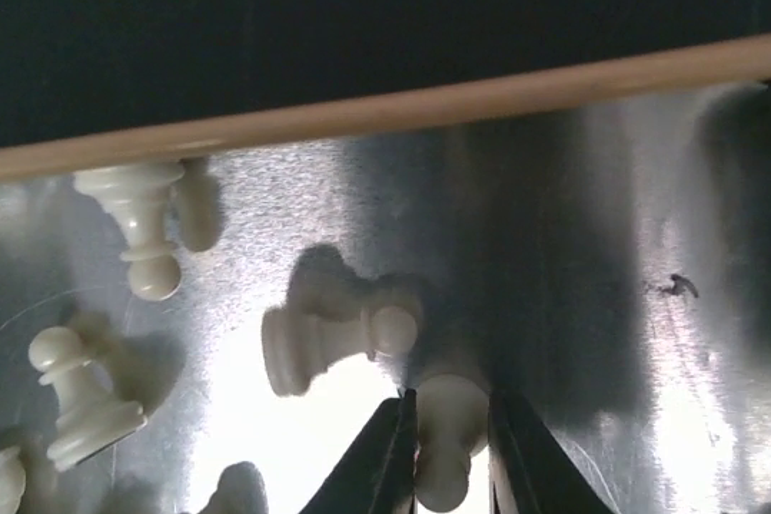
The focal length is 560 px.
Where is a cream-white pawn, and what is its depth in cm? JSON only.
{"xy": [93, 418], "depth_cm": 9.9}
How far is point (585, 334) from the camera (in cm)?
9.5
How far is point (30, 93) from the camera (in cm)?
10.1
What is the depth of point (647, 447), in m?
0.10
